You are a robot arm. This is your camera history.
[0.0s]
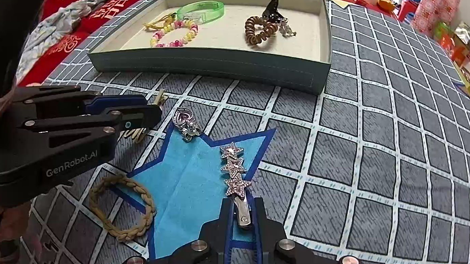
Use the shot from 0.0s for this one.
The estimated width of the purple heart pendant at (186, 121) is 1.6cm.
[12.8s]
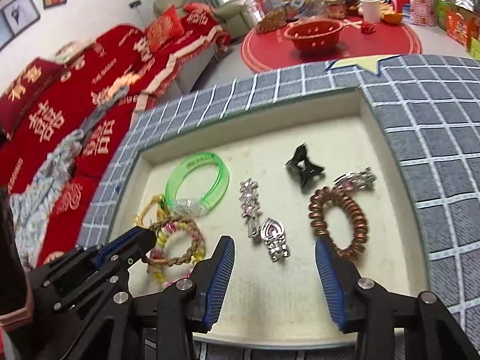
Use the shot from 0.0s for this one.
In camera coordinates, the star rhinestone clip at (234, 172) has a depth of 13.9cm.
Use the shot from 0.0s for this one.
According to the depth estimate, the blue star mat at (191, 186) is 14.0cm from the camera.
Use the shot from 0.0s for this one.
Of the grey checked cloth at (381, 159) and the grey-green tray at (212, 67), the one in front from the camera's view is the grey checked cloth.
